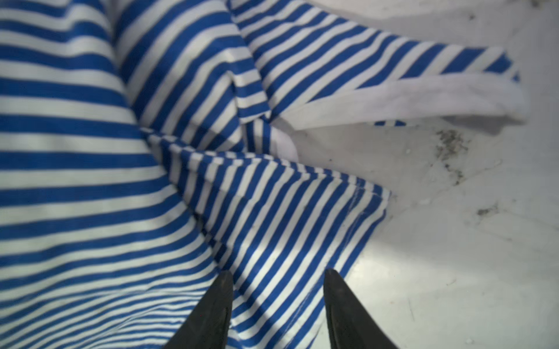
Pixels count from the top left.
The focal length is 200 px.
- Looking at this photo, what's the depth of the spot at (459, 301)? In cm, please. A rough figure will do. Number only.
= 11
- Looking at this photo, what's the depth of the spot at (441, 338)? In cm, please. A rough figure will do. Number only.
= 11
- Looking at this photo, what's the depth of the spot at (408, 48)? In cm, please. A rough figure will do. Number only.
= 8
- Looking at this photo, what's the depth of the spot at (423, 126)? In cm, please. A rough figure will do. Number only.
= 10
- Looking at this photo, what's the depth of the spot at (97, 314)? In cm, please. A rough figure will do. Number only.
= 12
